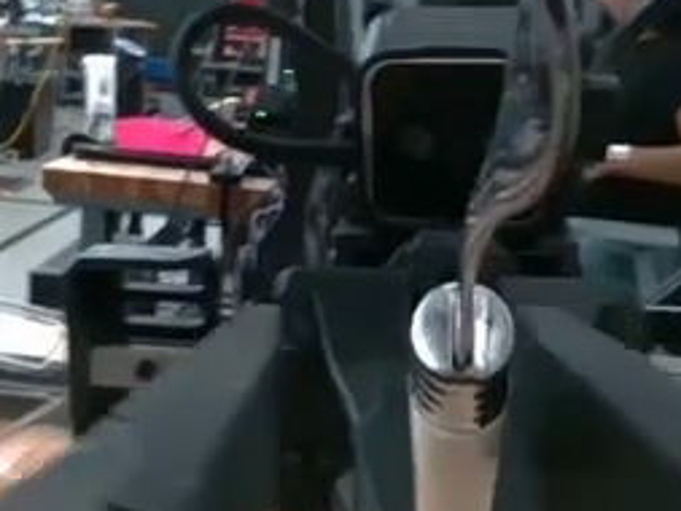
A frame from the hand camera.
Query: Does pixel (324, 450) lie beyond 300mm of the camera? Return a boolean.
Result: False
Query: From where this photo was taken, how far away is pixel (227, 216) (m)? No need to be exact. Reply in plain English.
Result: The camera is separated from pixel (227, 216) by 1.59m.
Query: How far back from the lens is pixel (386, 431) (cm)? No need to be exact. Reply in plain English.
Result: Along the camera's viewing axis, pixel (386, 431) is 15cm out.
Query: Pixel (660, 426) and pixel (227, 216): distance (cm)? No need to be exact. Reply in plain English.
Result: The real-world distance between pixel (660, 426) and pixel (227, 216) is approximately 154cm.
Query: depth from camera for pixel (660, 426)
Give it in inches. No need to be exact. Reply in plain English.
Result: Measured from the camera, pixel (660, 426) is 3in away.
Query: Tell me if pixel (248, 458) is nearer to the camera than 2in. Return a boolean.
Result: False
